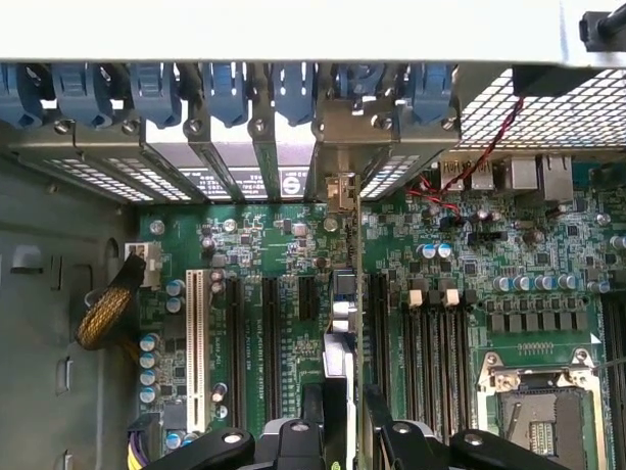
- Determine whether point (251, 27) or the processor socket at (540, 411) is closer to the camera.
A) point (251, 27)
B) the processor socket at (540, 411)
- A
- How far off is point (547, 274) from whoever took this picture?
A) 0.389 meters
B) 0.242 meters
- B
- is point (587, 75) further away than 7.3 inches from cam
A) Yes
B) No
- B
